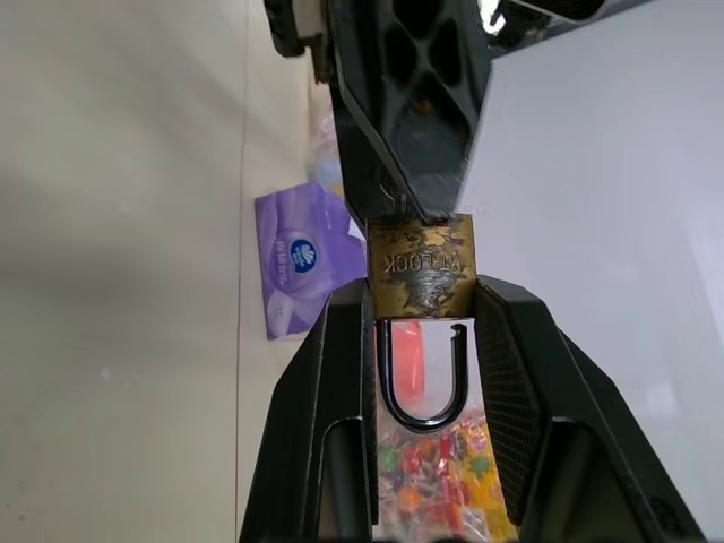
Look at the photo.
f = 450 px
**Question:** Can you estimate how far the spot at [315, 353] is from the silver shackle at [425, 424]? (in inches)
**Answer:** Measured point to point, the silver shackle at [425, 424] and the spot at [315, 353] are 1.9 in apart.

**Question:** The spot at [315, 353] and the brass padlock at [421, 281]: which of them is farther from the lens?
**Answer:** In this photo, of the spot at [315, 353] and the brass padlock at [421, 281], the more distant one is the brass padlock at [421, 281].

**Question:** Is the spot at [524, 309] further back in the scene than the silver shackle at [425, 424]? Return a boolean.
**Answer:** false

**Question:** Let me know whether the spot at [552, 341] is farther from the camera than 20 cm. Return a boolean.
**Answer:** false

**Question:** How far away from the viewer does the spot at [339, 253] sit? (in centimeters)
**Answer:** From where the picture was taken, the spot at [339, 253] is about 35.4 cm away.

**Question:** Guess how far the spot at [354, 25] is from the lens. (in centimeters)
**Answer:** The camera is separated from the spot at [354, 25] by 8.2 cm.

